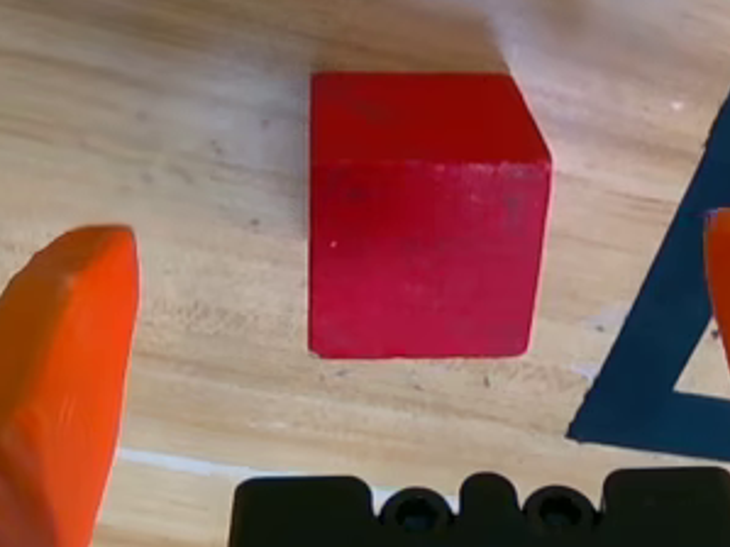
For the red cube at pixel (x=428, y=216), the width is 4 cm.
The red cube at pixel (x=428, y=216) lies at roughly 16 cm from the camera.
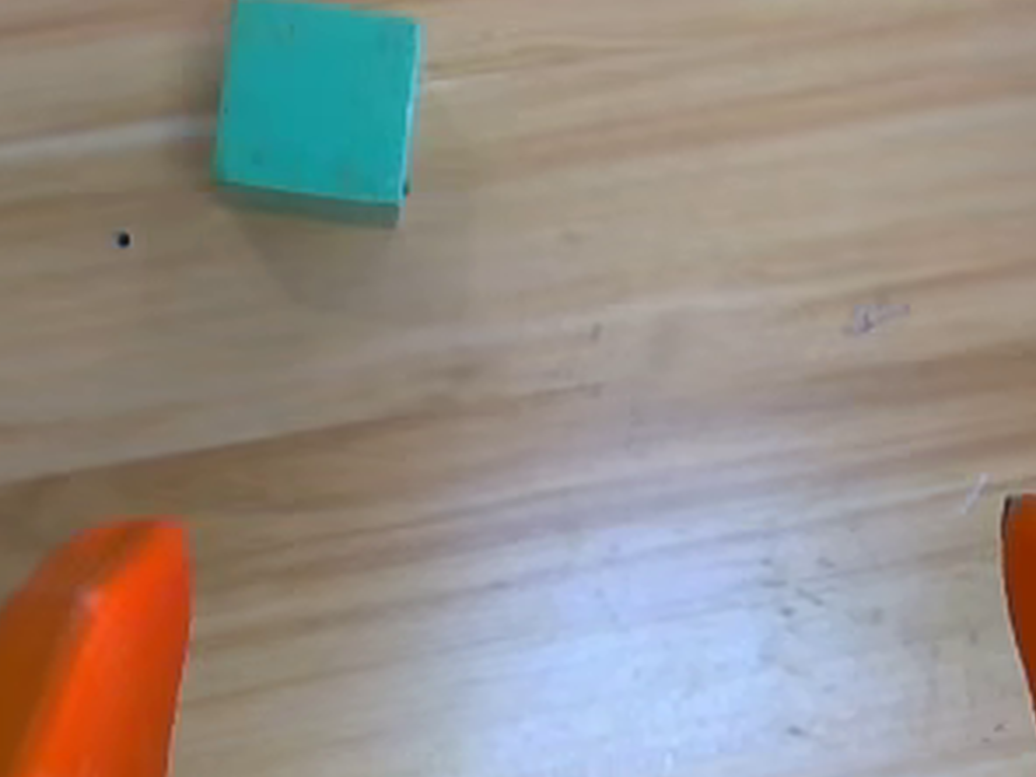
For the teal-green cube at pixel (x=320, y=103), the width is 4 cm.
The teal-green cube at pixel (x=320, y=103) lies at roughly 29 cm from the camera.
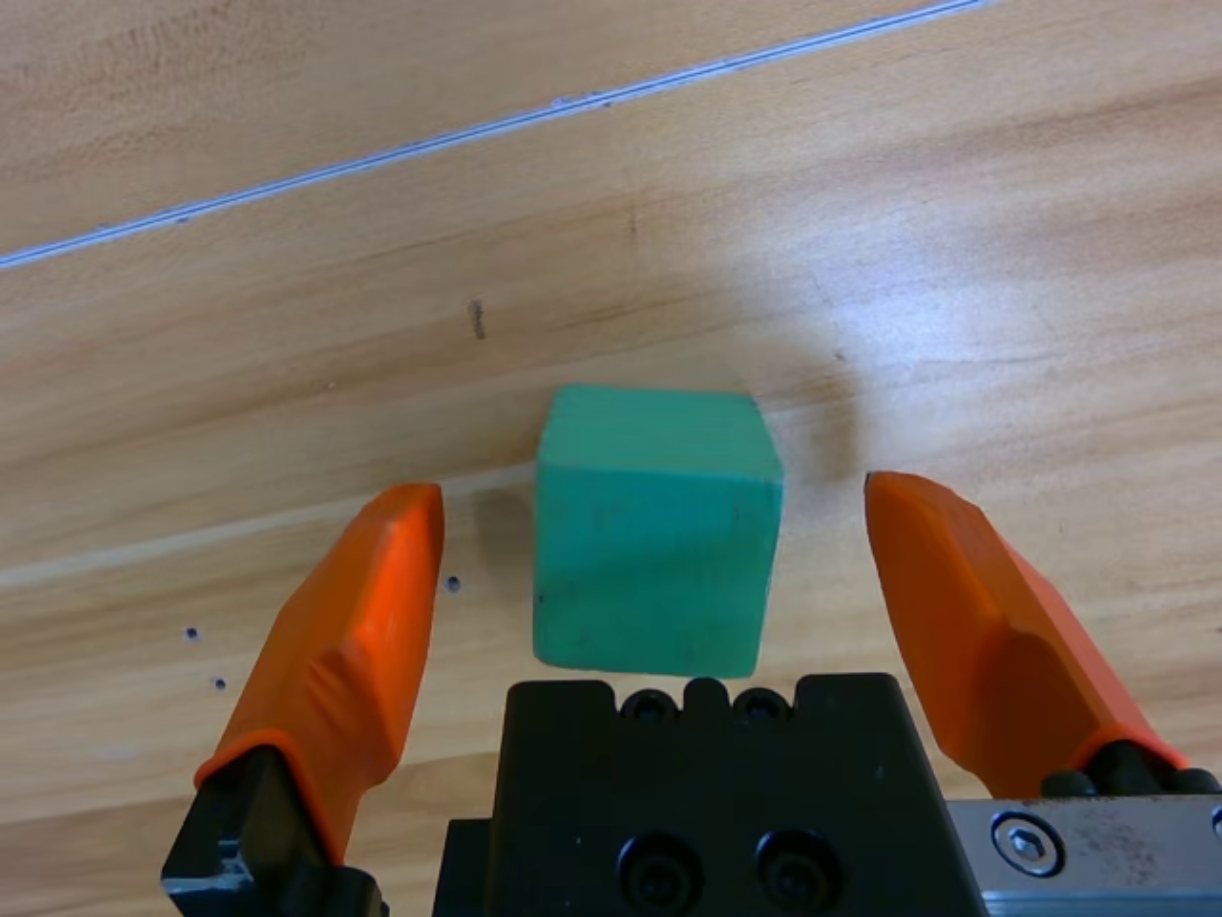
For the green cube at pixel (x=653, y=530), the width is 4 cm.
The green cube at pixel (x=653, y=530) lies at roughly 12 cm from the camera.
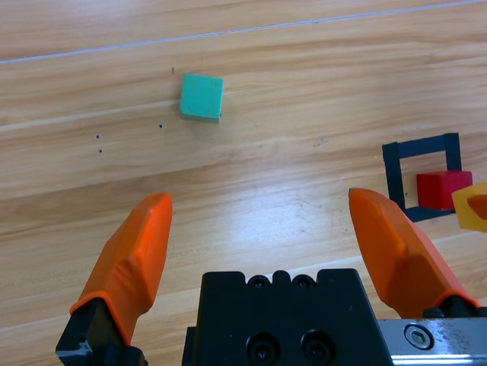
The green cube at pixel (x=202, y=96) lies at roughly 30 cm from the camera.
